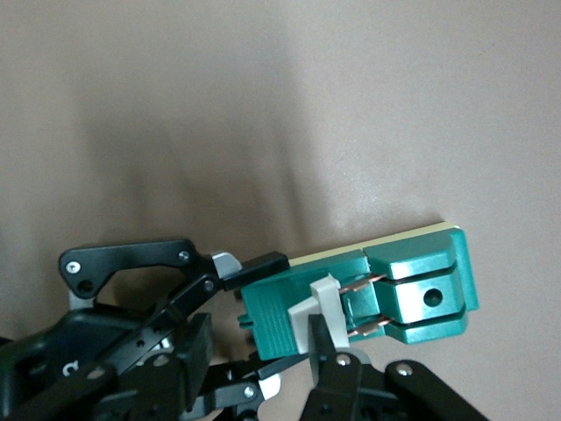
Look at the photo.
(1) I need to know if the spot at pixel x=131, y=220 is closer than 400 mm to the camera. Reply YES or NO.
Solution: YES
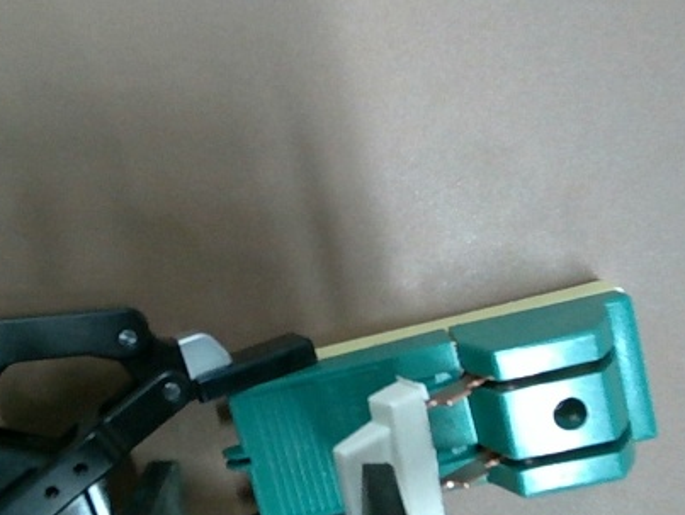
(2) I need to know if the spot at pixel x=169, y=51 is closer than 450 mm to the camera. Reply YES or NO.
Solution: YES
